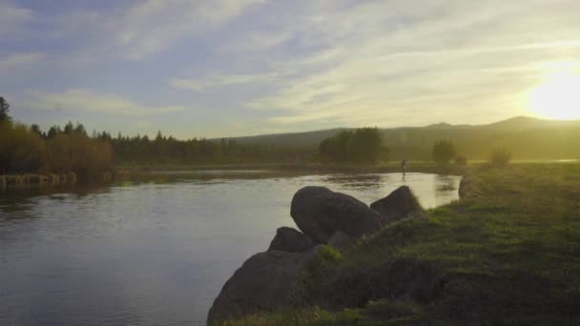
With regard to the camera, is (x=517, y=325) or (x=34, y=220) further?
(x=34, y=220)

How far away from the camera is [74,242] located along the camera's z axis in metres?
23.2

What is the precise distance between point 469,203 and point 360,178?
54.5 metres

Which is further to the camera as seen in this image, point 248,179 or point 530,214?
point 248,179

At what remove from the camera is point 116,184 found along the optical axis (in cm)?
7006

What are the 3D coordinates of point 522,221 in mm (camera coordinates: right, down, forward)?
(6549, 1654, 13930)

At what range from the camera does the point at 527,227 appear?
1293 cm

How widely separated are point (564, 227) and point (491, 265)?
14.7 ft

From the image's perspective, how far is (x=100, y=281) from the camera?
16297 mm

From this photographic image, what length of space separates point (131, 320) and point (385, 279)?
6.76 metres

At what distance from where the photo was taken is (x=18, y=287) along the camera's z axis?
51.0ft

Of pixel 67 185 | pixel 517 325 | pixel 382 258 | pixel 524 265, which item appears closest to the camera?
pixel 517 325

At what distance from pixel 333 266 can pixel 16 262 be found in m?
13.5

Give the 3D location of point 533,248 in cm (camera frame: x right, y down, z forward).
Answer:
(508, 178, 1030)

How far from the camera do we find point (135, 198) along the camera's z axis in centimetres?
4550

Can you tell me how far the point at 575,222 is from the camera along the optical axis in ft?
43.1

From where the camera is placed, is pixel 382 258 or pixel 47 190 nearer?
pixel 382 258

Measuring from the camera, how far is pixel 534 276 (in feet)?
27.5

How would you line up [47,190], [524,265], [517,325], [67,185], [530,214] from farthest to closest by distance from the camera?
1. [67,185]
2. [47,190]
3. [530,214]
4. [524,265]
5. [517,325]

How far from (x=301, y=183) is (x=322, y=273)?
171ft

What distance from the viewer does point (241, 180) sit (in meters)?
73.9

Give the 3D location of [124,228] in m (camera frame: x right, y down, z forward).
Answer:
(-9.23, 3.65, 27.56)

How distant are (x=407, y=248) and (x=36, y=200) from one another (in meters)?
41.1
